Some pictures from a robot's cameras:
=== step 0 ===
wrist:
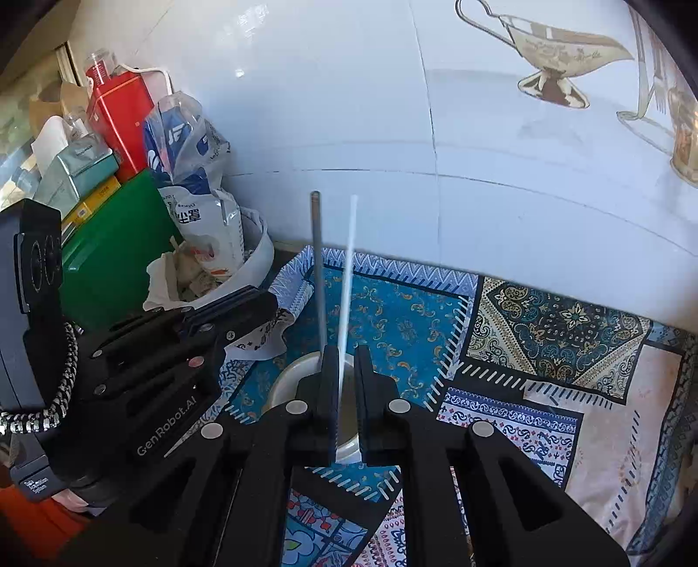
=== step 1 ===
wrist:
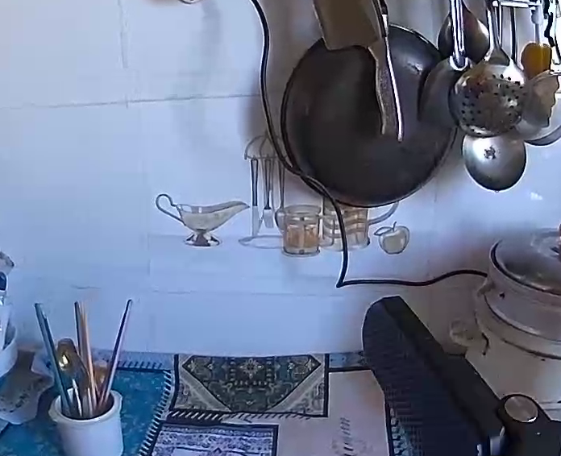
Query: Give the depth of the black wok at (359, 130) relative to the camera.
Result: 60.6 cm
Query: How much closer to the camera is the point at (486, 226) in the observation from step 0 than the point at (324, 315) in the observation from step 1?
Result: 54.8 cm
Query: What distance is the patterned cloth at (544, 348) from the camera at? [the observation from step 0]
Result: 24.2 cm
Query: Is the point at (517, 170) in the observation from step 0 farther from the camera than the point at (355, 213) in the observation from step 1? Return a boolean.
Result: False
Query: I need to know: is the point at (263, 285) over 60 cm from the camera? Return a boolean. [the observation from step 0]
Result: False
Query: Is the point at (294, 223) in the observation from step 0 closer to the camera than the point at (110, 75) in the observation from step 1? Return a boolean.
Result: True
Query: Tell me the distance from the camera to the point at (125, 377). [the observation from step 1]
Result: 78.6 cm
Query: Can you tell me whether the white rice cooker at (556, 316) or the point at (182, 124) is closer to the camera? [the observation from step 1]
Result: The white rice cooker at (556, 316)
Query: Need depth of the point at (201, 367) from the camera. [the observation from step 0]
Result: 9.1 cm
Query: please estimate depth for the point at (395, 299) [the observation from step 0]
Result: 34.4 cm
